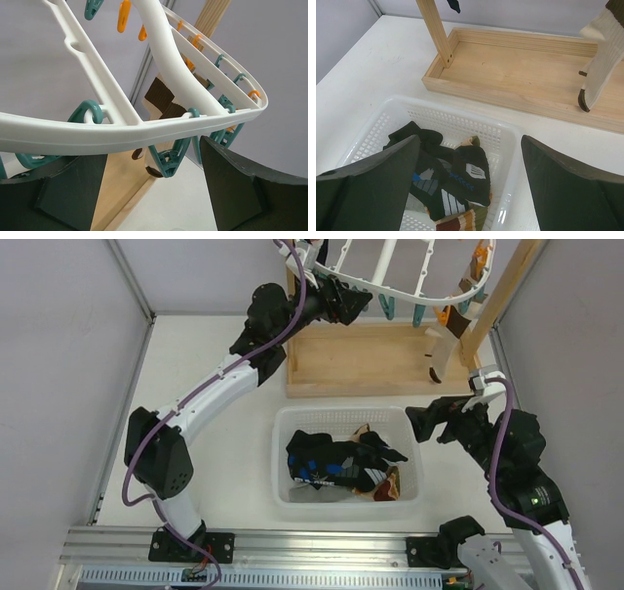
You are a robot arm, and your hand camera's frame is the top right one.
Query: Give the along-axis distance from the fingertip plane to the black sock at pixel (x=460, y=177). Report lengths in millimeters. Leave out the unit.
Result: 40
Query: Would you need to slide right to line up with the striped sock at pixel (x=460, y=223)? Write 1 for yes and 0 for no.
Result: 0
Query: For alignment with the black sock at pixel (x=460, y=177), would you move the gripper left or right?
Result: left
